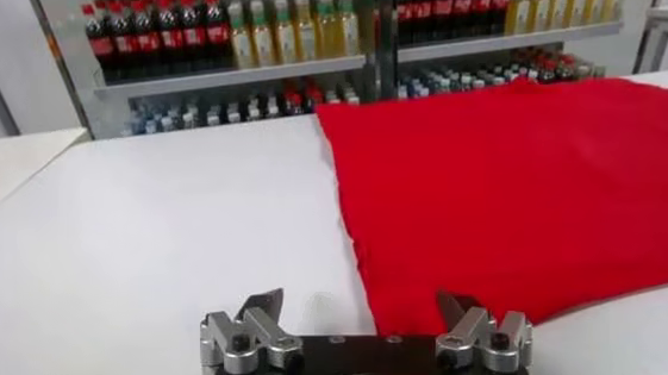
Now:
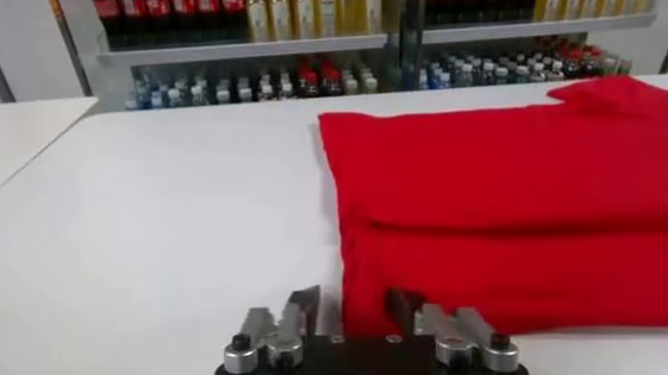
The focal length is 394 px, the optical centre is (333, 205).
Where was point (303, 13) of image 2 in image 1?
[284, 40]
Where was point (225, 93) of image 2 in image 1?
[215, 118]
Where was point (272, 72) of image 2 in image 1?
[260, 96]
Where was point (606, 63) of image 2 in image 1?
[581, 71]
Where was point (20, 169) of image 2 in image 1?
[12, 193]
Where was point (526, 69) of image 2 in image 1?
[503, 80]
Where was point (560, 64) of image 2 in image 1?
[535, 74]
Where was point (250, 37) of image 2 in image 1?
[236, 65]
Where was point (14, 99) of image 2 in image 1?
[17, 133]
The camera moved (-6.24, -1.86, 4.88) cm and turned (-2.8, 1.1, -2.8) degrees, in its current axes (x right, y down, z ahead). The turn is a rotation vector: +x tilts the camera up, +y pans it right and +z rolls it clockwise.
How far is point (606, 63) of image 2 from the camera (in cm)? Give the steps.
Same point in image 1: (581, 71)
Lens distortion: small
Without the rotation = (581, 71) rotated by (2.8, -1.1, 2.8) degrees = (581, 63)
Parallax in x = 581 - 606 = -25 px
Pixels from centre = 581 - 333 = 248 px
Depth = (focal length * move right - pixels from centre * move ahead) / parallax = (394 * (-6.24) - 248 * 4.88) / (-25) = (-2458.56 - 1210.24) / (-25) = -3668.8 / (-25) = 146.8 cm
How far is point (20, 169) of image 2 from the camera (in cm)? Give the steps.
Same point in image 1: (12, 193)
Lens distortion: small
Without the rotation = (12, 193) rotated by (2.8, -1.1, 2.8) degrees = (-1, 157)
Parallax in x = -1 - 20 = -21 px
Pixels from centre = -1 - 333 = -334 px
Depth = (focal length * move right - pixels from centre * move ahead) / parallax = (394 * (-6.24) - (-334) * 4.88) / (-21) = (-2458.56 - (-1629.92)) / (-21) = -828.64 / (-21) = 39.5 cm
